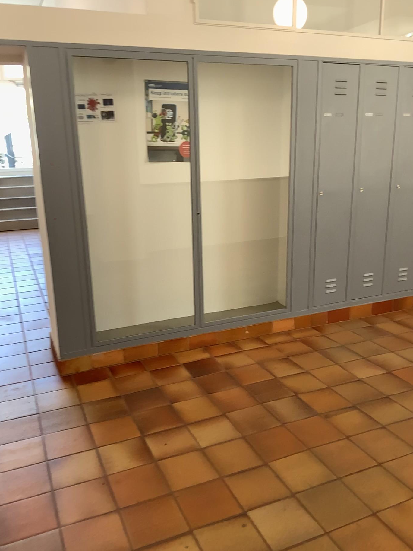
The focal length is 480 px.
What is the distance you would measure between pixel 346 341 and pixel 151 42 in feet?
8.69

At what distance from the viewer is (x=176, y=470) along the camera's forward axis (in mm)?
2419

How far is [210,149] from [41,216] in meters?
1.47

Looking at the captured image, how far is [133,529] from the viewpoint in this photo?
206 centimetres

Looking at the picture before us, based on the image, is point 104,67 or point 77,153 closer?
point 77,153

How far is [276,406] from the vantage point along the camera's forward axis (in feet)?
9.75

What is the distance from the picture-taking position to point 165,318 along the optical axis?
13.4ft

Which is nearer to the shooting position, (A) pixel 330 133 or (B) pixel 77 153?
(B) pixel 77 153

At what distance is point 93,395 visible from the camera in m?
3.14

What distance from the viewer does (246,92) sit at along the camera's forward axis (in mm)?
3898

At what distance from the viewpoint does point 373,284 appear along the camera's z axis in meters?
4.47

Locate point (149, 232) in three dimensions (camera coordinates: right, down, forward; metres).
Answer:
(-0.46, -0.34, 3.86)

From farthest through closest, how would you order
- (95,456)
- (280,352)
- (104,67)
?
(280,352), (104,67), (95,456)

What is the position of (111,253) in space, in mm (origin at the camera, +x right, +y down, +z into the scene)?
(-744, -174, 3758)

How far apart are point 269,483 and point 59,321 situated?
1.85m

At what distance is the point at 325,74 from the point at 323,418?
259 centimetres

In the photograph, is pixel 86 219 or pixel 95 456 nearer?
pixel 95 456

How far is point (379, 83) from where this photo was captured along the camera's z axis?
3.94 meters

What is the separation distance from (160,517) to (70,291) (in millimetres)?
1704

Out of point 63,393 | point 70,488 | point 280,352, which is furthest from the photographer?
point 280,352

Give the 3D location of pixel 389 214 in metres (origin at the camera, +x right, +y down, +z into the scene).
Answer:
(1.65, -0.55, 4.32)

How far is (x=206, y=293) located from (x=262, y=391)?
1253 millimetres

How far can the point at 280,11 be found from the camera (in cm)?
349
